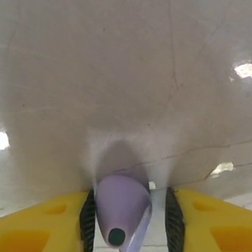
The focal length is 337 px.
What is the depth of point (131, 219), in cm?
8.2
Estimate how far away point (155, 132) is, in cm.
8.1
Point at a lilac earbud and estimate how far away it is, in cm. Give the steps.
Location: (120, 209)
Edges: (98, 218), (151, 211)
Apparent size = sqrt((151 - 98)^2 + (218 - 211)^2) = 53 px
Physical size ≈ 1.4 cm
Distance from the camera = focal length * physical size / apparent size = 337 * 1.4 / 53 = 8.9 cm
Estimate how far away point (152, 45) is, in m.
0.07
